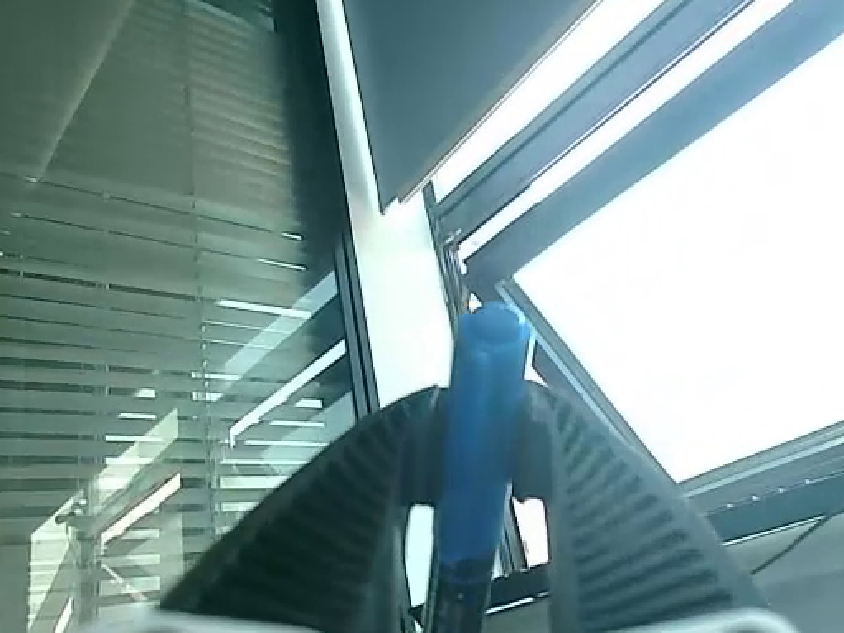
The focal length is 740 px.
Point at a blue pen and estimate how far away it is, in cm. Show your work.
Pixel: (483, 397)
Edges: (441, 476), (510, 486)
Size in pixels = √((510 - 441)² + (486 - 476)²) = 70 px
True size ≈ 1.1 cm
Distance = focal length × true size / size in pixels = 740 × 1.1 / 70 = 11.6 cm
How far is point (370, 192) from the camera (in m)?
1.060
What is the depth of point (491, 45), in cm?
91.3
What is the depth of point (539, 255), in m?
1.101
